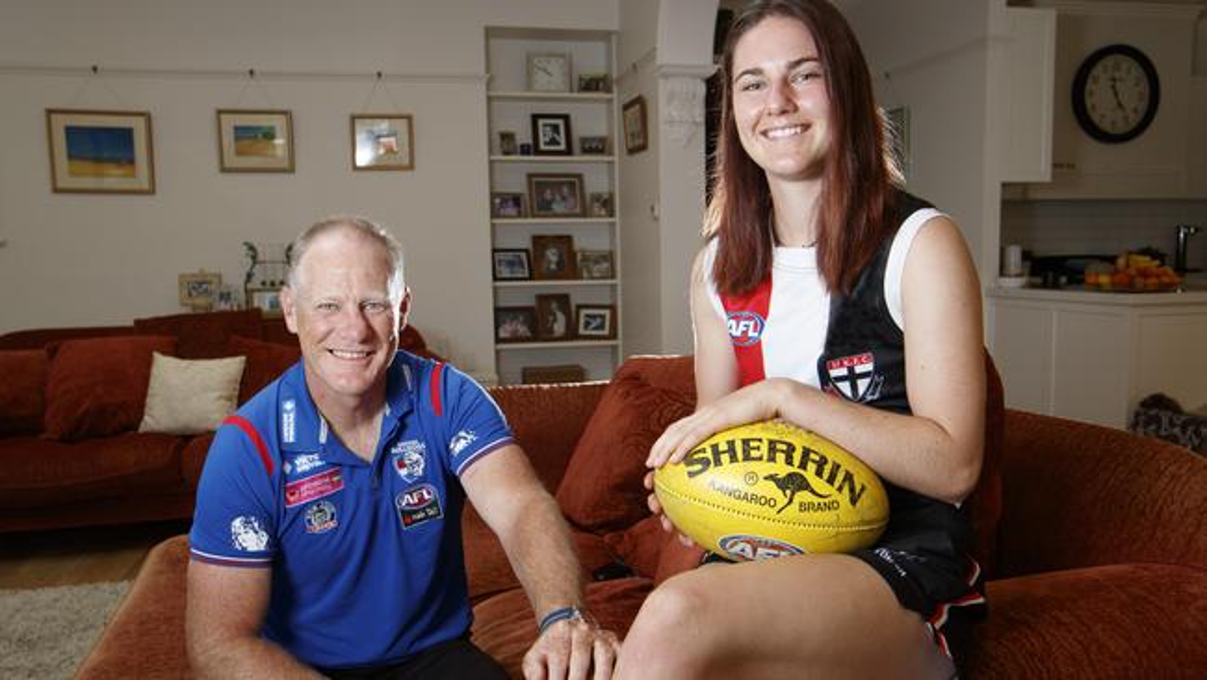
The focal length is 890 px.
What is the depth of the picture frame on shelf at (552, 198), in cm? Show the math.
Opposite edges: (527, 195), (585, 195)
True span: about 38.6 cm
Apparent span = 585 - 527 = 58 px
Distance = focal length * true span / apparent span = 890 * 38.6 / 58 = 592.3 cm
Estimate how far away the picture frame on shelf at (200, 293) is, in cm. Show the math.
Opposite edges: (177, 288), (223, 288)
True span: about 28.2 cm
Apparent span = 223 - 177 = 46 px
Distance = focal length * true span / apparent span = 890 * 28.2 / 46 = 545.6 cm
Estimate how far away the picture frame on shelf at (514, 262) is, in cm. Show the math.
Opposite edges: (492, 264), (531, 264)
True span: about 26.2 cm
Apparent span = 531 - 492 = 39 px
Distance = focal length * true span / apparent span = 890 * 26.2 / 39 = 597.9 cm
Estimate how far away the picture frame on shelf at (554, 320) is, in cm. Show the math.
Opposite edges: (554, 293), (554, 340)
True span: about 32.2 cm
Apparent span = 340 - 293 = 47 px
Distance = focal length * true span / apparent span = 890 * 32.2 / 47 = 609.7 cm
